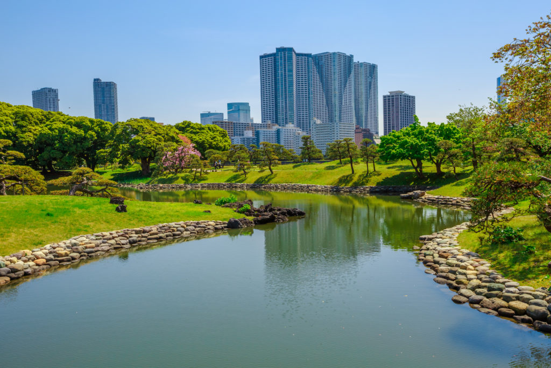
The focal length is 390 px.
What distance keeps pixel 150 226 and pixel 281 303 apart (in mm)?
14805

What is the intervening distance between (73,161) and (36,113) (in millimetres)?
13401

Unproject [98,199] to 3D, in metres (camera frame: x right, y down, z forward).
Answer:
(-12.86, 1.13, 28.30)

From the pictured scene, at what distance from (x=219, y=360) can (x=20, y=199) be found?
2132cm

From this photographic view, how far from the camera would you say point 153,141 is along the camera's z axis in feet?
247

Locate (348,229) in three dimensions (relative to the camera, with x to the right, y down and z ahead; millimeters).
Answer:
(5413, 3395, 28969)

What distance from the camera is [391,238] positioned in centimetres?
2534

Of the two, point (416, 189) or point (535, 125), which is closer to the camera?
point (535, 125)

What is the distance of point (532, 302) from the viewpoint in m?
12.4

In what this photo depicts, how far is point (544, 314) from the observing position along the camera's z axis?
1184 centimetres

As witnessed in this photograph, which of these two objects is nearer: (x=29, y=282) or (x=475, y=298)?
(x=475, y=298)

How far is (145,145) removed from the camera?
74750 mm

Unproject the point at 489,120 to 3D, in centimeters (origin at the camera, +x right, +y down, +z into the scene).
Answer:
(921, -273, 1677)

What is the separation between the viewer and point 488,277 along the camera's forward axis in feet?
48.3

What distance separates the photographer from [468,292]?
1438 cm

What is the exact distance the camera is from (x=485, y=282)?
14.6 m

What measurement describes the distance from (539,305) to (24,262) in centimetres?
2121

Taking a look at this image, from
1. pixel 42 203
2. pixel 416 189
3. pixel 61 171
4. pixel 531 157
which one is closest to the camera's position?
pixel 531 157

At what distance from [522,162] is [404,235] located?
1141 cm

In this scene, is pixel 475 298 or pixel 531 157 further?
pixel 531 157

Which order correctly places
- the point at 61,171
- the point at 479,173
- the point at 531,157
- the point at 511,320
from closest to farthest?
1. the point at 511,320
2. the point at 479,173
3. the point at 531,157
4. the point at 61,171

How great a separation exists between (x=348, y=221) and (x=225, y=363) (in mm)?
23927

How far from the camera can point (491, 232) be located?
59.5 feet
